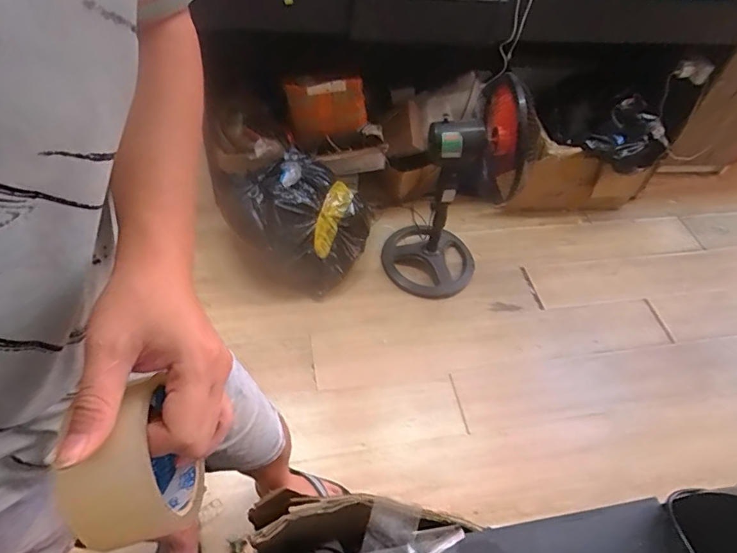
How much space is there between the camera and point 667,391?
1.50 metres

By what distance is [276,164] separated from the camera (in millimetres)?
1552

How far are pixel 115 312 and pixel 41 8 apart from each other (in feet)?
0.53

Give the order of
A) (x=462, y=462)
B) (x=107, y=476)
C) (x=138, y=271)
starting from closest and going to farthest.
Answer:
(x=107, y=476)
(x=138, y=271)
(x=462, y=462)

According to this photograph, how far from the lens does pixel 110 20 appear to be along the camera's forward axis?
0.25 meters

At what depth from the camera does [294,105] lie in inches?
63.47

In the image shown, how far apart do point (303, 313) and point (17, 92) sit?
4.399 ft

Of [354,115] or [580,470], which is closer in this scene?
[580,470]

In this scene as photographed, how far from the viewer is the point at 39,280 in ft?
0.98

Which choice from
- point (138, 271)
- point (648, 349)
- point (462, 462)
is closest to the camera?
point (138, 271)

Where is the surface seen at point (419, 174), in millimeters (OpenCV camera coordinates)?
(190, -379, 1797)

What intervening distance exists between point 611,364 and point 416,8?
1295 millimetres

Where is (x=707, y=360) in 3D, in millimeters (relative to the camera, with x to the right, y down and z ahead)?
(1068, 263, 1530)

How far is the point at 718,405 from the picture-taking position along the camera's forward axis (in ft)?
4.88

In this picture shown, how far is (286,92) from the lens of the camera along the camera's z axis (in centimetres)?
160.0

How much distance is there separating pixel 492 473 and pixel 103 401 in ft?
4.00

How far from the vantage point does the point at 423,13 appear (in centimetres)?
158.7

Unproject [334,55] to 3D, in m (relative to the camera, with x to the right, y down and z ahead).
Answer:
(-0.103, -0.668, 1.467)

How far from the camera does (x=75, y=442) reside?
0.26 metres

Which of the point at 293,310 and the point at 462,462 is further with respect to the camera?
the point at 293,310

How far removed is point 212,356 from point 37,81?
6.57 inches

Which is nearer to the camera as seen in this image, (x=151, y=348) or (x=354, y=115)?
(x=151, y=348)

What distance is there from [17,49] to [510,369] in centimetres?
147.6
